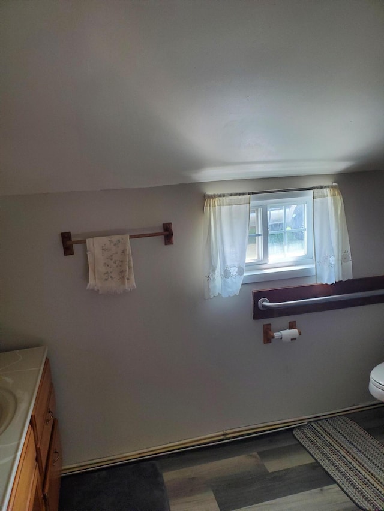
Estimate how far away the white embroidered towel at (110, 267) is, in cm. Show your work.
Edge pixels: (112, 235), (112, 293)
Actual size ~ 31.0 cm
Apparent size = 293 - 235 = 58 px
Focal length ~ 340 px
Distance from the camera = focal length * actual size / apparent size = 340 * 31.0 / 58 = 181.7 cm
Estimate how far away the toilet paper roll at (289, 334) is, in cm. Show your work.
Edge pixels: (280, 333), (299, 333)
Actual size ~ 11.9 cm
Apparent size = 299 - 280 = 19 px
Distance from the camera = focal length * actual size / apparent size = 340 * 11.9 / 19 = 212.9 cm
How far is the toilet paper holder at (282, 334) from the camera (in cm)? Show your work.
Edge pixels: (262, 335), (301, 331)
Actual size ~ 24.3 cm
Apparent size = sqrt((301 - 262)**2 + (335 - 331)**2) = 39 px
Distance from the camera = focal length * actual size / apparent size = 340 * 24.3 / 39 = 211.8 cm
